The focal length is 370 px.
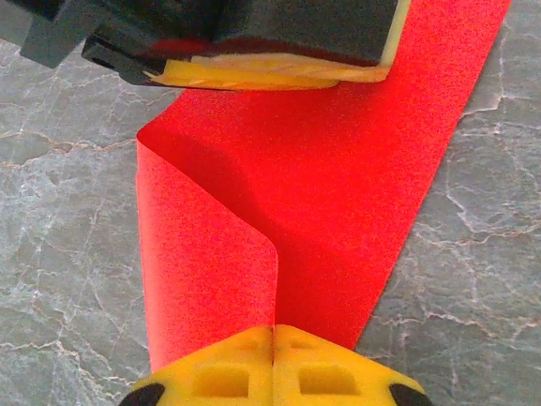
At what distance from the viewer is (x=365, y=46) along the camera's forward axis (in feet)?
0.234

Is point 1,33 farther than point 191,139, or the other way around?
point 191,139

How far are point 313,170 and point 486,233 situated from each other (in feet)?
0.160

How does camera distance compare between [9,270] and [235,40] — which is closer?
[235,40]

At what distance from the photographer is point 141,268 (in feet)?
0.409

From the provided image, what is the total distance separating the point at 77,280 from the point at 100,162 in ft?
0.154

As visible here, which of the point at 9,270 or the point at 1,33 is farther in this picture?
the point at 9,270

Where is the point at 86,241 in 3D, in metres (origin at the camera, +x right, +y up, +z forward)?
(-0.068, -0.014, 0.137)

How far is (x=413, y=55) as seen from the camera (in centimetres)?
10.6

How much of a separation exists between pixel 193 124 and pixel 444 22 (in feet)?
0.279

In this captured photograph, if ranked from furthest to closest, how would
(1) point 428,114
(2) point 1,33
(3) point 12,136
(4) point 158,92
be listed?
(3) point 12,136 > (4) point 158,92 > (1) point 428,114 > (2) point 1,33

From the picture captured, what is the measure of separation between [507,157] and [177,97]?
0.108 meters

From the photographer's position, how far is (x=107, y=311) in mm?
123

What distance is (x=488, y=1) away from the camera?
11.1 cm

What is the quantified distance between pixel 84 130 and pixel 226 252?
0.095 meters

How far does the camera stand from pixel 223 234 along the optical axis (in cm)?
11.1

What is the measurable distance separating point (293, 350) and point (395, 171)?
54 mm

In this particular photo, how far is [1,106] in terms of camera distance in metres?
0.184

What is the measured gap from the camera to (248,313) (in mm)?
100

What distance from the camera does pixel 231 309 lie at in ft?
0.337

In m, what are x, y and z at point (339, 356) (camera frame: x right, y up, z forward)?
(0.014, -0.031, 0.072)

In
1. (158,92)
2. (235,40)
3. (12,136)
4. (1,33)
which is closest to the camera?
(235,40)

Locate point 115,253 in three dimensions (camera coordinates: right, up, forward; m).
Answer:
(-0.055, -0.018, 0.130)
